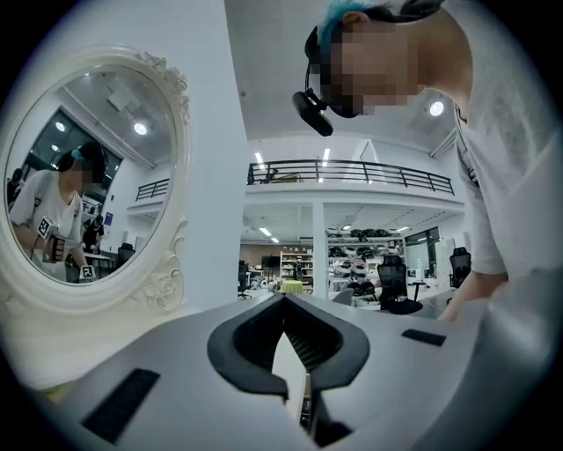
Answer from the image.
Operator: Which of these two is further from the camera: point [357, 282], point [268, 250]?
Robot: point [268, 250]
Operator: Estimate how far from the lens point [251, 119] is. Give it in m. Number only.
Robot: 3.37
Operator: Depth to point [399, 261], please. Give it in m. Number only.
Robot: 1.90
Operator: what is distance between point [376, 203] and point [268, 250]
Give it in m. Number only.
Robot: 4.41
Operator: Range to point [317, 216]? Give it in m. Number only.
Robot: 2.82
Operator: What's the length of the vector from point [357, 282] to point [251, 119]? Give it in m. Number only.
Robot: 5.23
